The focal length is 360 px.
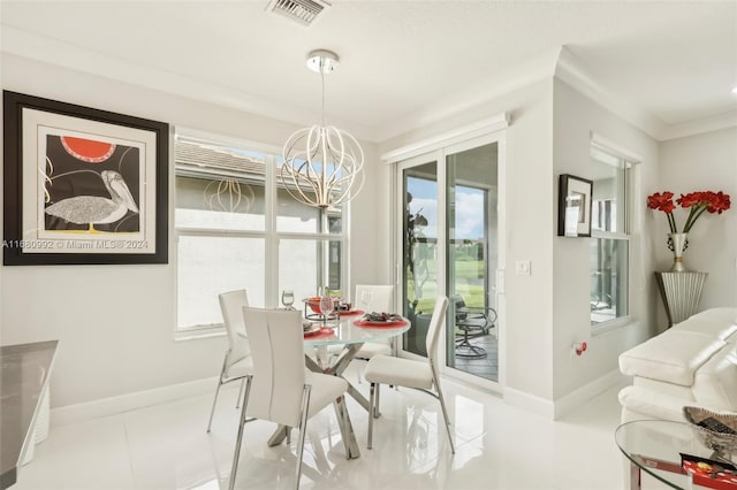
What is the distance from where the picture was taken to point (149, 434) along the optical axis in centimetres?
248

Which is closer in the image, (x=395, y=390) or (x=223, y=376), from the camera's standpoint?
(x=223, y=376)

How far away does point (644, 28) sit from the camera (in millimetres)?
2383

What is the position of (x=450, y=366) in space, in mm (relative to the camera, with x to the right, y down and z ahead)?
(824, 1216, 3639)

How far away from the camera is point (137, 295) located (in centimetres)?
292

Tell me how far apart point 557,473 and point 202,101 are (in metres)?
3.80

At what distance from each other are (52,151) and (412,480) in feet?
10.6

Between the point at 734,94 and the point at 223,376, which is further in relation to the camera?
the point at 734,94

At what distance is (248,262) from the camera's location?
357 cm

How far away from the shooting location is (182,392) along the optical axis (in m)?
3.07

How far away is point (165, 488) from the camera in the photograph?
1.92 metres

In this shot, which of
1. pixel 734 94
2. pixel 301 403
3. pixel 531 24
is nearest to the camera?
pixel 301 403

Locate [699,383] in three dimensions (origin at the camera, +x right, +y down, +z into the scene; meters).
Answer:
(1.49, 0.62, 1.64)

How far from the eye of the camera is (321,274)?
410 centimetres

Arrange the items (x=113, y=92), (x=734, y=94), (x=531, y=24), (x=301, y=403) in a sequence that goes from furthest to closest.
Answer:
(x=734, y=94) > (x=113, y=92) > (x=531, y=24) > (x=301, y=403)

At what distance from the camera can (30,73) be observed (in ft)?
8.31

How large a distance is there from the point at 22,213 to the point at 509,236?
360 cm

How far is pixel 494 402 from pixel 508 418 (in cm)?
28

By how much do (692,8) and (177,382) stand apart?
4.49 metres

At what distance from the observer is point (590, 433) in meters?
2.51

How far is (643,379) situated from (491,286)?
4.97 ft

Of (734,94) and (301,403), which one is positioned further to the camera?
(734,94)

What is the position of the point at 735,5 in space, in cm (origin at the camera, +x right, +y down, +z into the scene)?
(217, -142, 215)
